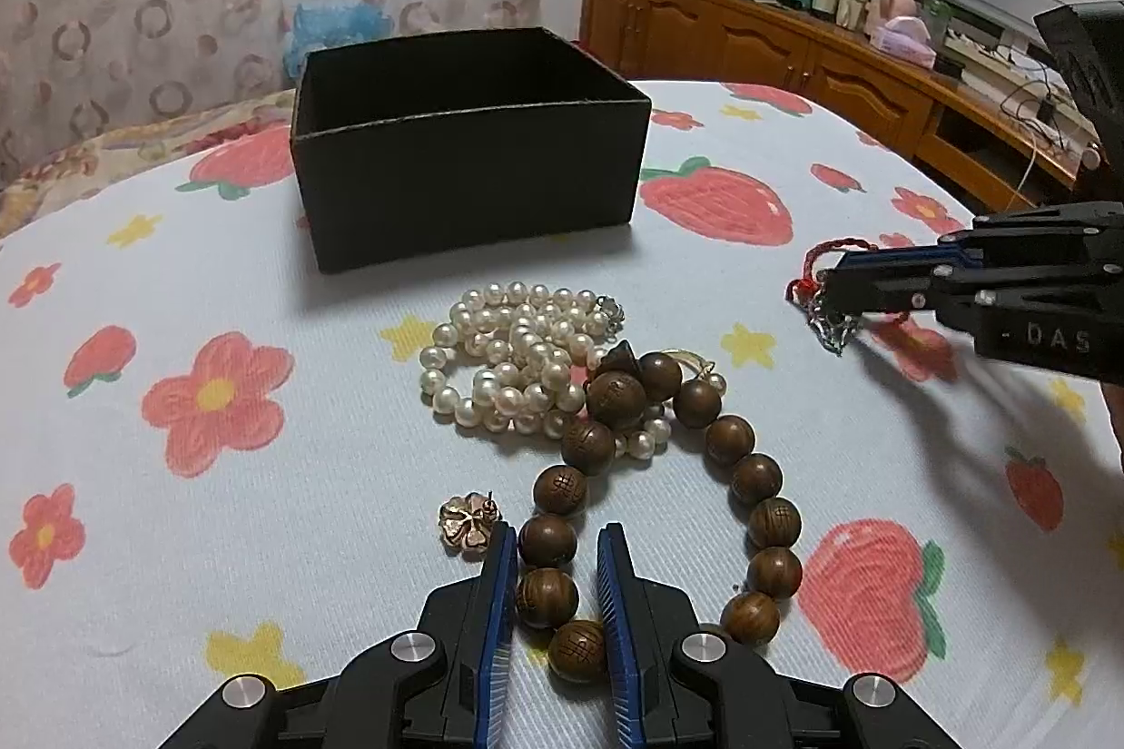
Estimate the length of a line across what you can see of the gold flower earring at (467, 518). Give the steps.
Real size ~ 1.6 cm
Edges: (453, 553), (478, 493)
Apparent size = sqrt((478 - 453)**2 + (553 - 493)**2) = 65 px
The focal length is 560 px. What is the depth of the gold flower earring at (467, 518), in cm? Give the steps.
Depth = focal length * real size / apparent size = 560 * 1.6 / 65 = 13.8 cm
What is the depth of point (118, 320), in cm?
17.2
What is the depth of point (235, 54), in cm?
141.6
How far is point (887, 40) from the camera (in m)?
0.99
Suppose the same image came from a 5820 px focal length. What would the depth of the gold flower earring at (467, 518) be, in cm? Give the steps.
Depth = focal length * real size / apparent size = 5820 * 1.6 / 65 = 143.3 cm
